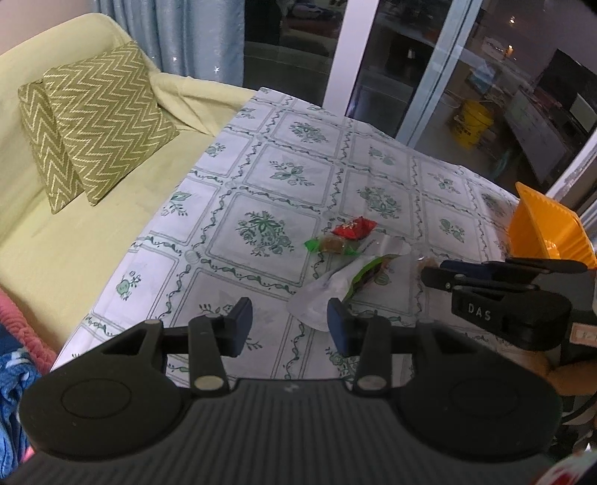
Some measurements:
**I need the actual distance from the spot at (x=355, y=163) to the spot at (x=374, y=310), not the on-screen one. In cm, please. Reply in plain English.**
Straight-line distance, the spot at (x=355, y=163) to the spot at (x=374, y=310): 18.8 centimeters.

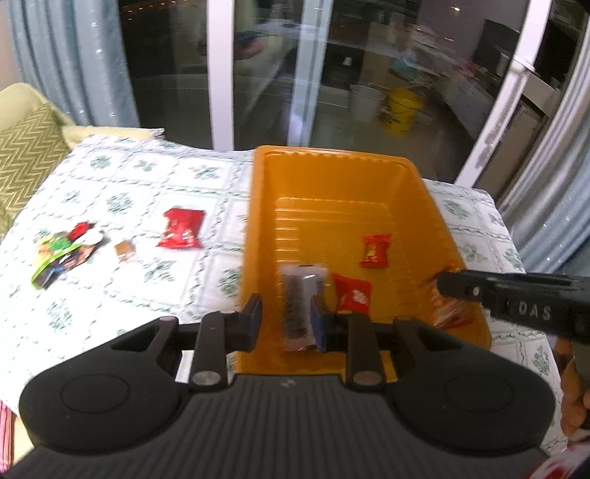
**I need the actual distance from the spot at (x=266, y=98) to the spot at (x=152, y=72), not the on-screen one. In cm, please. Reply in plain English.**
Straight-line distance, the spot at (x=266, y=98) to the spot at (x=152, y=72): 63.4 centimeters.

